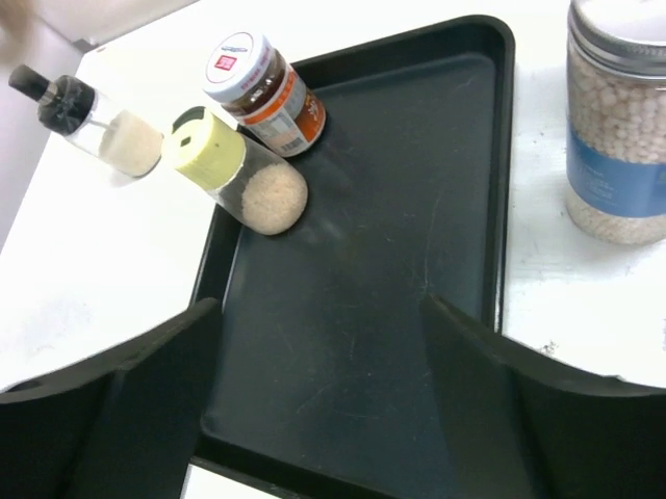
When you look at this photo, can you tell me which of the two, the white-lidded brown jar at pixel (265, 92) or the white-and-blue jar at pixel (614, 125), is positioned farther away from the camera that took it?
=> white-lidded brown jar
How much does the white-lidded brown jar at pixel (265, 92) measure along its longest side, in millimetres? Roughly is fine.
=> 104
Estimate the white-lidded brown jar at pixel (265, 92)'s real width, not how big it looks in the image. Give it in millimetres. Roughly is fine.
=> 58
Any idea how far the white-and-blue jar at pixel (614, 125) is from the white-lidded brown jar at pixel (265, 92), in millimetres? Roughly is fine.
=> 230
